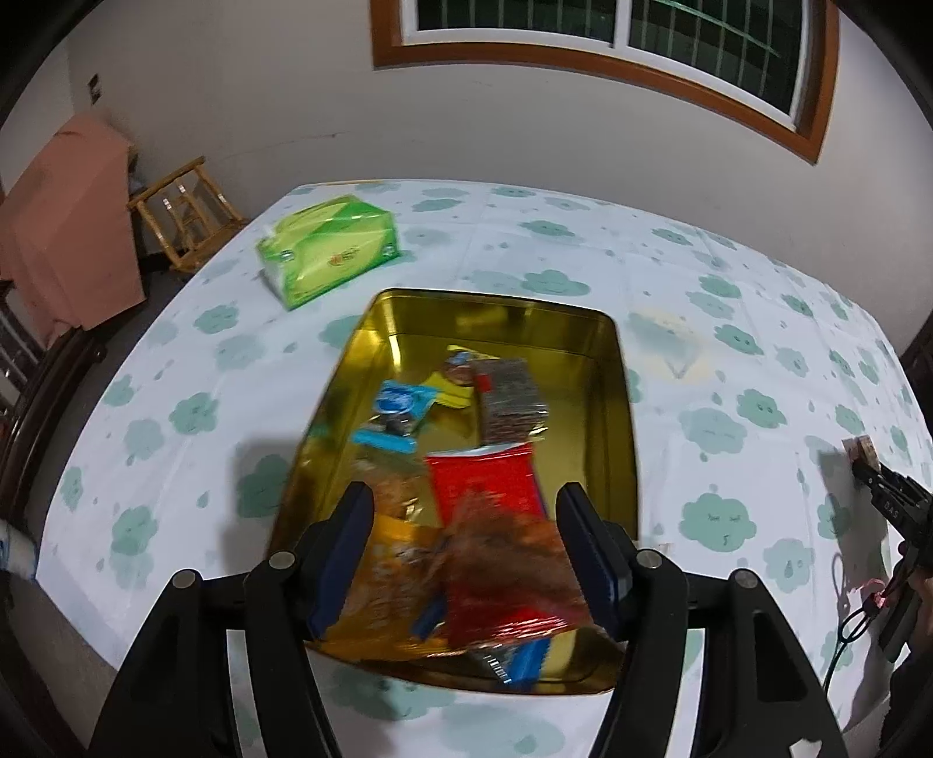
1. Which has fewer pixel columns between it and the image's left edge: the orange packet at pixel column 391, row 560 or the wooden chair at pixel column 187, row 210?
The wooden chair
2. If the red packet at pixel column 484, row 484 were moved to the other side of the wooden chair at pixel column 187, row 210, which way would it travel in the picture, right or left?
Left
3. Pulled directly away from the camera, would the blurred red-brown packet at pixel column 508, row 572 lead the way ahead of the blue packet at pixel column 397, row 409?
No
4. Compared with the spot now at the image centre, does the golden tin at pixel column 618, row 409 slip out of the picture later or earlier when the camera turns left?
Earlier
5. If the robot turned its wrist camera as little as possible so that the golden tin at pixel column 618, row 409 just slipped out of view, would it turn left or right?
Left
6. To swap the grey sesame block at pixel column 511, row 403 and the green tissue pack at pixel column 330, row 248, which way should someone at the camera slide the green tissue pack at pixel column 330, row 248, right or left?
Right
